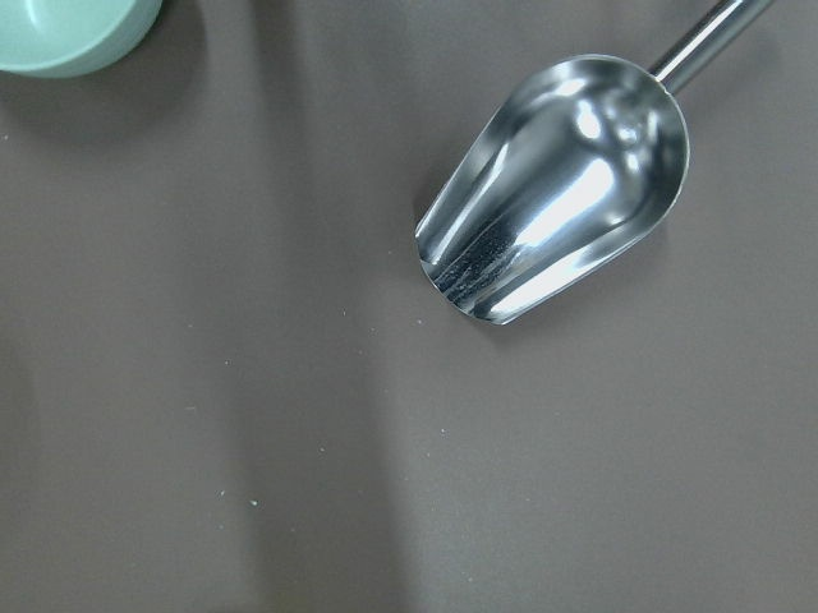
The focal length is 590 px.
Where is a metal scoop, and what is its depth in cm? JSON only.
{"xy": [556, 187], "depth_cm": 30.7}
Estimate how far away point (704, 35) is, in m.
0.284
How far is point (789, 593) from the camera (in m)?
0.325
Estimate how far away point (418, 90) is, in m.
0.334
